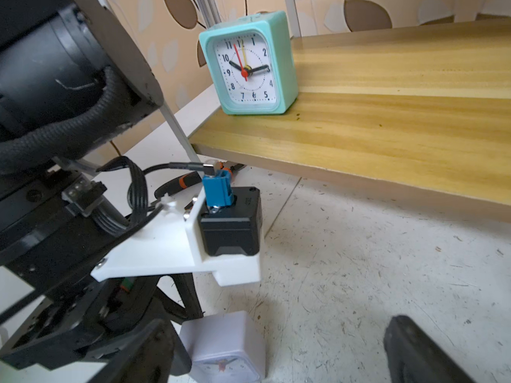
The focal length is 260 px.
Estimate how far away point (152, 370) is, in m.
0.09
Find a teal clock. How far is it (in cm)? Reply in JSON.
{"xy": [246, 45], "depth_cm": 17.9}
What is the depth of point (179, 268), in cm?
14.1
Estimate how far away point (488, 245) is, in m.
0.26
